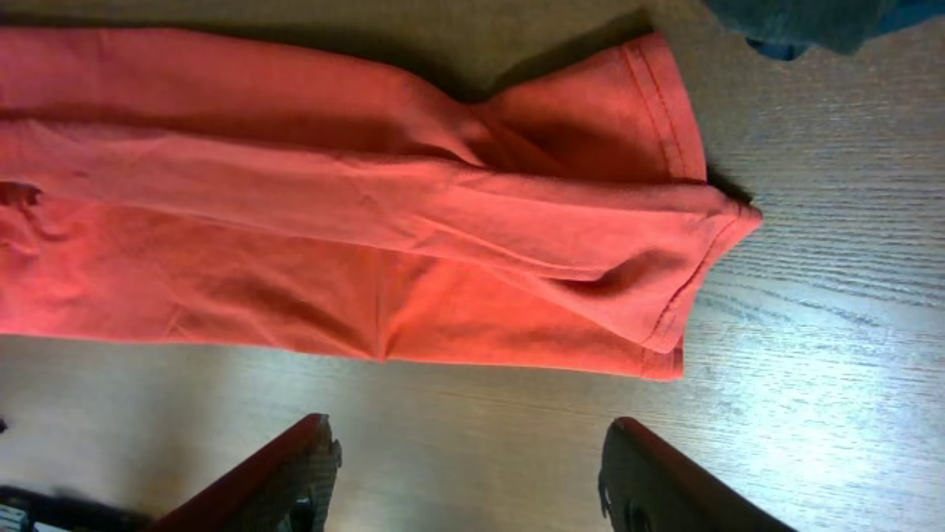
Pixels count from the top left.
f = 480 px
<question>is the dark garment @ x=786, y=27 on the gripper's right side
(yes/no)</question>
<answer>yes</answer>
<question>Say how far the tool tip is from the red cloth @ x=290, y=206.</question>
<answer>7.1 inches</answer>
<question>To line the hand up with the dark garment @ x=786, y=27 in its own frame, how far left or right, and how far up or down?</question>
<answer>right by 3.6 inches and up by 3.0 inches</answer>
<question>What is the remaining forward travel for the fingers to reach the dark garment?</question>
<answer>3.2 inches</answer>
